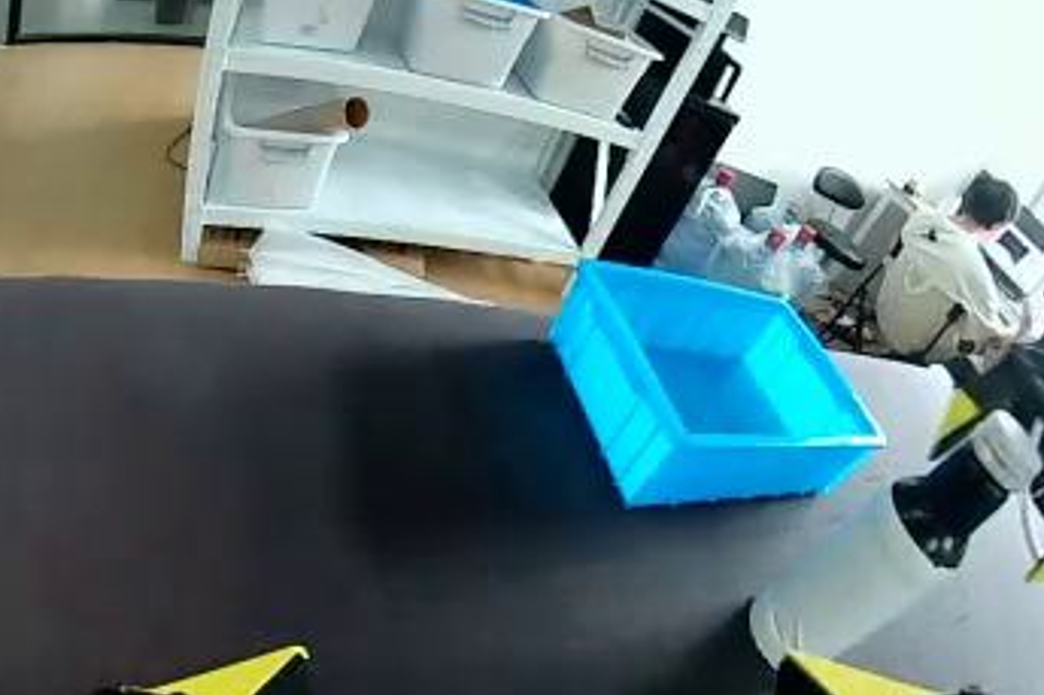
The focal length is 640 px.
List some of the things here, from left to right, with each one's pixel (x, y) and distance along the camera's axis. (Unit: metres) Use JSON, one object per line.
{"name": "white plastic bin", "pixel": [259, 168], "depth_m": 1.293}
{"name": "white metal shelf", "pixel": [371, 189], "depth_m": 1.570}
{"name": "white metal shelf", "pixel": [377, 68], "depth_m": 1.176}
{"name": "white plastic bin", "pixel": [569, 62], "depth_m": 1.295}
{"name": "blue plastic basket", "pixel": [690, 389], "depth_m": 0.508}
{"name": "black office chair", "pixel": [836, 186], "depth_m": 2.113}

